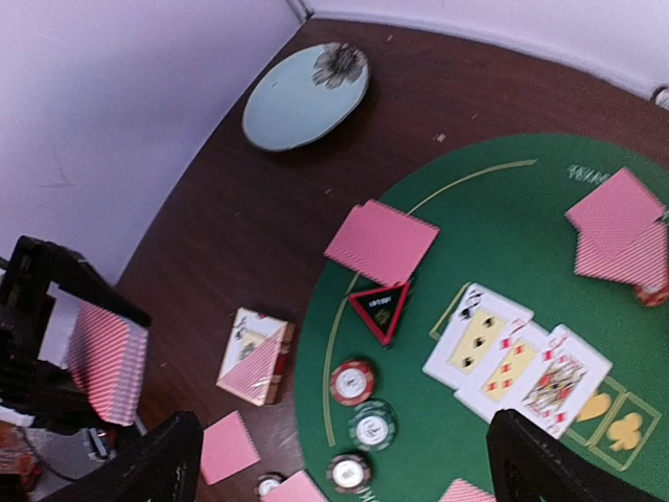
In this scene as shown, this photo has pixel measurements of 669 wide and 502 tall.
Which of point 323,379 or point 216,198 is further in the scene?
point 216,198

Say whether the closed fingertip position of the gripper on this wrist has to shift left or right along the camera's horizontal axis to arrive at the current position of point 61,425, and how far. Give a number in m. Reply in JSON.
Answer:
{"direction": "left", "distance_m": 0.188}

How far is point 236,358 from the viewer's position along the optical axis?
355mm

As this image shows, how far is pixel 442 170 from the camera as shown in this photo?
1.156 ft

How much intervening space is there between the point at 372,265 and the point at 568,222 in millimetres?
194

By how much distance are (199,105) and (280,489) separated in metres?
0.577

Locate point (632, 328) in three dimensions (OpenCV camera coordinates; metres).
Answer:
(0.252, 0.069, 0.227)

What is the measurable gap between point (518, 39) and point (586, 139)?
18.6cm

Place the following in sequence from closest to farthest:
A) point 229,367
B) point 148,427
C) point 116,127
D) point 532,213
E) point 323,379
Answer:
point 532,213
point 323,379
point 229,367
point 148,427
point 116,127

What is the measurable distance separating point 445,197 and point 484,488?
276 millimetres

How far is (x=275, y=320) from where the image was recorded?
1.156 feet

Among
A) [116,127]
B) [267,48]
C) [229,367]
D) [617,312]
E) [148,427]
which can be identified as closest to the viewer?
[617,312]

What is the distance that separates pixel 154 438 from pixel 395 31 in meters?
0.558

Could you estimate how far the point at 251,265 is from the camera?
16.33 inches

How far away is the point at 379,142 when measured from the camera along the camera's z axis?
1.314 feet

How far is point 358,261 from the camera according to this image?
351mm

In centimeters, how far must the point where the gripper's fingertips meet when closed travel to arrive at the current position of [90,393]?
18.8

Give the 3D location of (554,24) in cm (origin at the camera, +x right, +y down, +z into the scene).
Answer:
(26.6, -27.7, 32.2)

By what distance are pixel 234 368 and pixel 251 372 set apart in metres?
0.023

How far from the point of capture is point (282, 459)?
317 mm

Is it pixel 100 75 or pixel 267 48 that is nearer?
pixel 100 75

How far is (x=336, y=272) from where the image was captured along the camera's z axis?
14.30 inches

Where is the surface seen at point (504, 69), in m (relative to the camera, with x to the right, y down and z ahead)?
(0.202, -0.220, 0.366)

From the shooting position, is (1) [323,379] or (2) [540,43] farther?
(2) [540,43]

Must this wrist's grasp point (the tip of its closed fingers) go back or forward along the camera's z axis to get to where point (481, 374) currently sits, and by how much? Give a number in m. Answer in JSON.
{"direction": "forward", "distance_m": 0.181}

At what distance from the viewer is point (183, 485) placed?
0.267ft

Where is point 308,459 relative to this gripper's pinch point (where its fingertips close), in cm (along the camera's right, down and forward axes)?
(-3.2, 15.2, 21.3)
